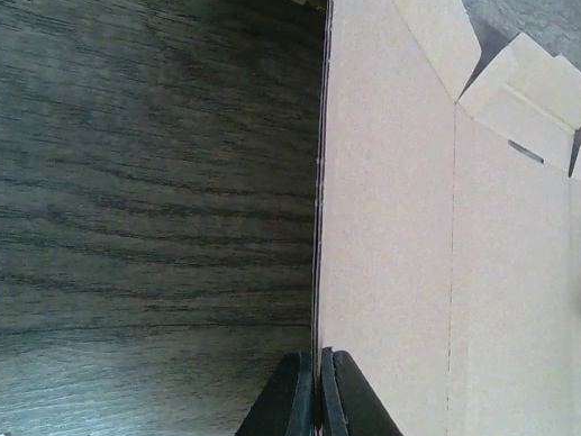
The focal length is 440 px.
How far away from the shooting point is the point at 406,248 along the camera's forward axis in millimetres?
189

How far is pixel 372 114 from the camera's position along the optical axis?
6.65 inches

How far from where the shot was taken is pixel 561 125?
0.327m

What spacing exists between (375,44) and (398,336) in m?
0.119

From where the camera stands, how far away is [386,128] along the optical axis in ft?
0.584

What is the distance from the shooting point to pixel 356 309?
0.513 feet

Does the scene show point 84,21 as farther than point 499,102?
No

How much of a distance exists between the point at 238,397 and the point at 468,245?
14.5 cm

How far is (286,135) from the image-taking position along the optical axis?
189 millimetres

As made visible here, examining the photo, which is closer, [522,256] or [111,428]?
[111,428]

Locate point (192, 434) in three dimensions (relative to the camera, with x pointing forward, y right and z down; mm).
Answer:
(162, -36, 79)

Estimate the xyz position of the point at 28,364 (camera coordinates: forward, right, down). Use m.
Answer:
(0.135, -0.078, 0.044)

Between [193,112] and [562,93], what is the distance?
0.886ft

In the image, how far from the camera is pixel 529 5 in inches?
12.24

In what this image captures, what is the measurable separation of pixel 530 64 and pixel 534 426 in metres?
0.234

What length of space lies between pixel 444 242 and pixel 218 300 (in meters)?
0.117

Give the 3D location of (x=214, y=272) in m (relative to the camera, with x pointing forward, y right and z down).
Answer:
(0.169, -0.029, 0.021)

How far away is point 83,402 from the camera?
0.143 meters

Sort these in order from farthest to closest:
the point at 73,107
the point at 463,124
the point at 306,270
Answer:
the point at 463,124 > the point at 306,270 > the point at 73,107

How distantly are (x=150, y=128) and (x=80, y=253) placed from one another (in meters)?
0.048

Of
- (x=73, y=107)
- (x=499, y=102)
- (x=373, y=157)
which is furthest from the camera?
(x=499, y=102)

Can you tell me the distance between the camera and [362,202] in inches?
6.37

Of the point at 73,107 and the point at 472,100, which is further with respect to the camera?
the point at 472,100
